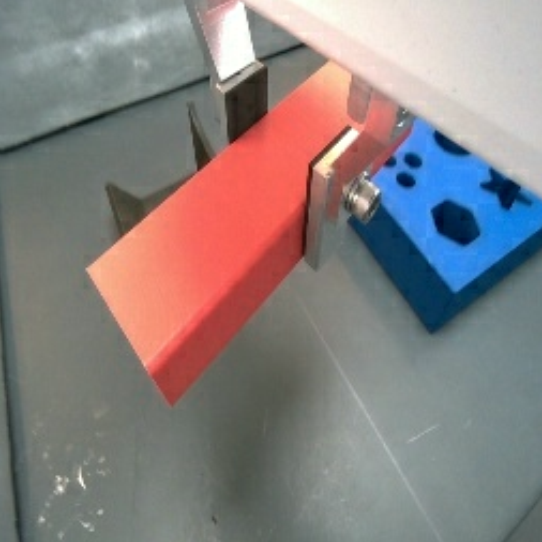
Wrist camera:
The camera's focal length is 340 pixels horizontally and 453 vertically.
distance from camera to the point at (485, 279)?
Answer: 294 mm
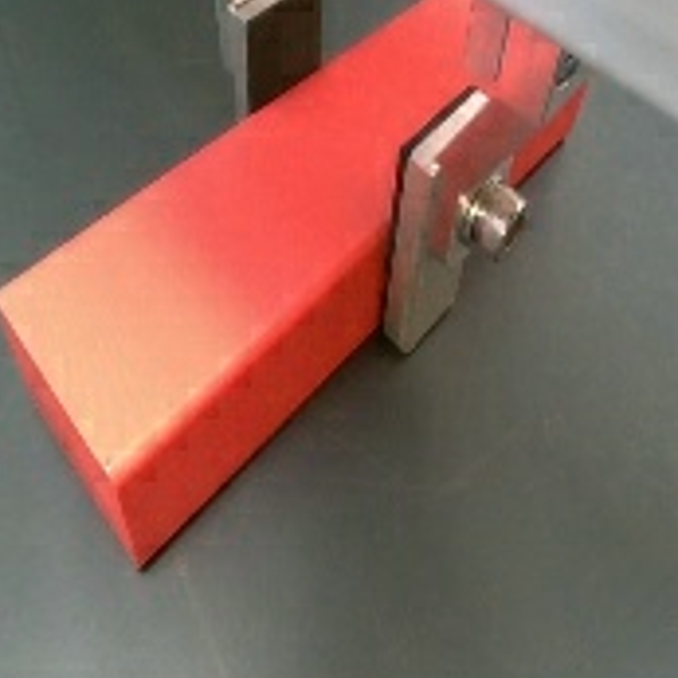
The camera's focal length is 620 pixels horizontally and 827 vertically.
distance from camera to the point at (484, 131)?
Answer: 122 mm
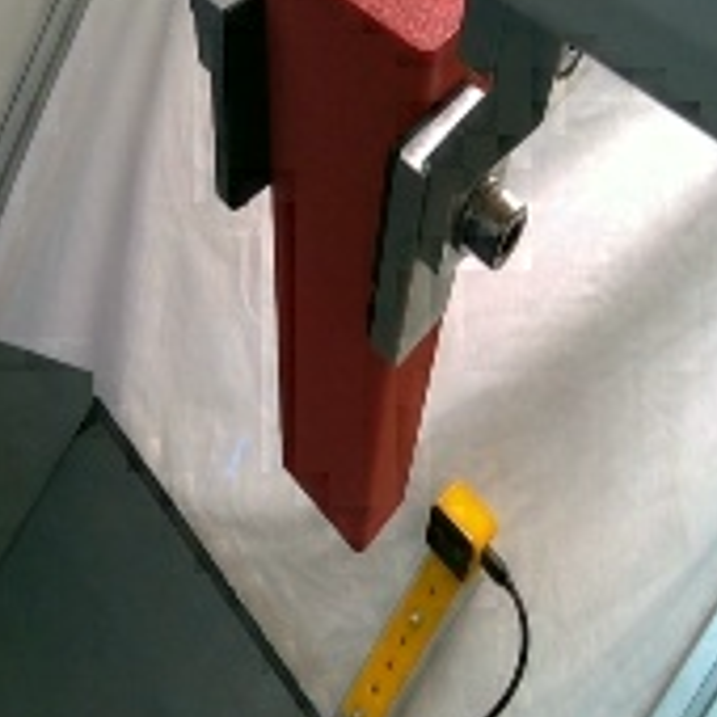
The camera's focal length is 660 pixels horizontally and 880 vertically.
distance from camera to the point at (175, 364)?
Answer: 715 mm
